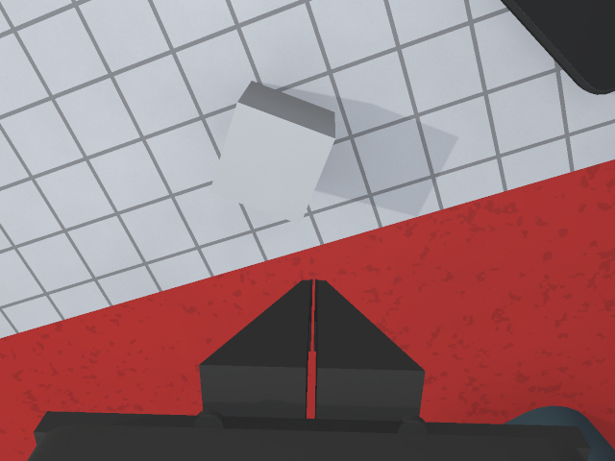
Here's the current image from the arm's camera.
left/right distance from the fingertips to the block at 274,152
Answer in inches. 0.6 in left
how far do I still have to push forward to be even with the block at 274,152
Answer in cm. 4.9 cm
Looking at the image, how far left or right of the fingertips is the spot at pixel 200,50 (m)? 0.044 m left
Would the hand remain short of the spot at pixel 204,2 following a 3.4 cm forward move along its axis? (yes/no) Yes
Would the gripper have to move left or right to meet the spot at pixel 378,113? Right
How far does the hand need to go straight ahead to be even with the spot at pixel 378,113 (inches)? 3.3 in
